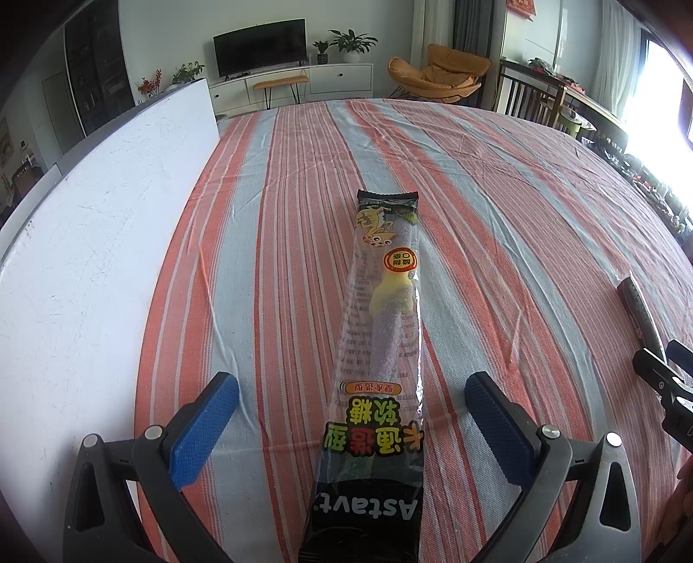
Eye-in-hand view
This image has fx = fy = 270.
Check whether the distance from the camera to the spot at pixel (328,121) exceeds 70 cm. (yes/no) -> No.
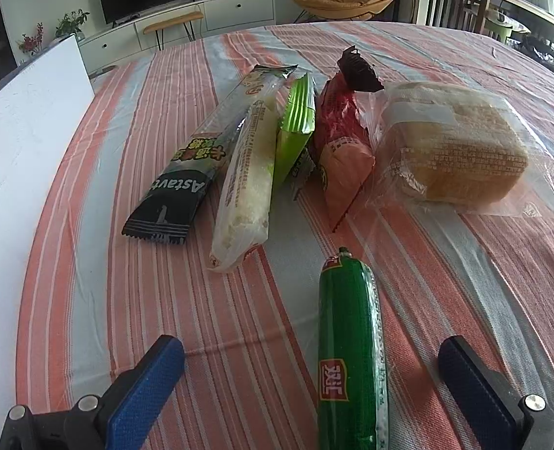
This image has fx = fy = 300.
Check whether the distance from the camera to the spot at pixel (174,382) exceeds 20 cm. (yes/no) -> No.
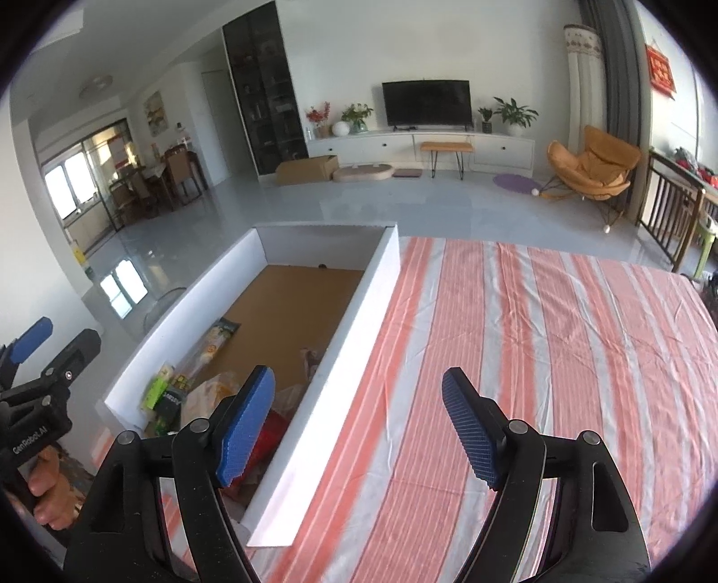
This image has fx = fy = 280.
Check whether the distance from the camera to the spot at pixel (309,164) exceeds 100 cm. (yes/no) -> Yes.
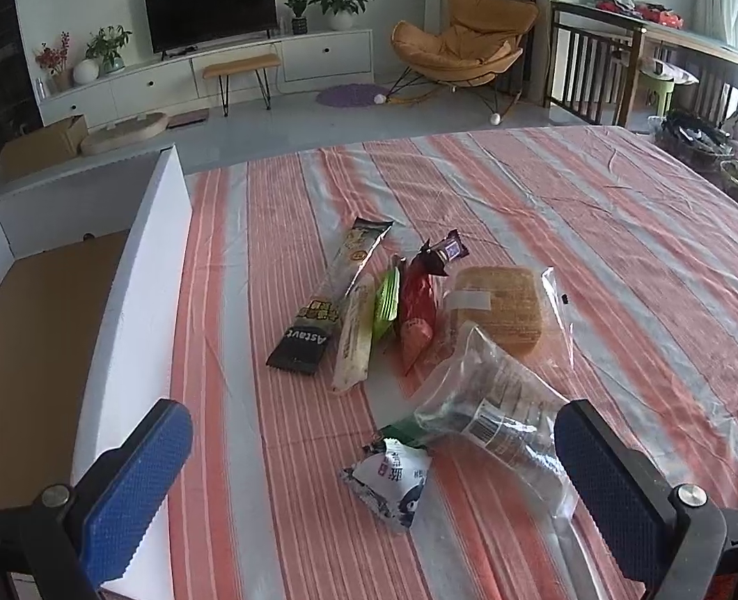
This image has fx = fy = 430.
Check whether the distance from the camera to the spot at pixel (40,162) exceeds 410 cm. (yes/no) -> No.
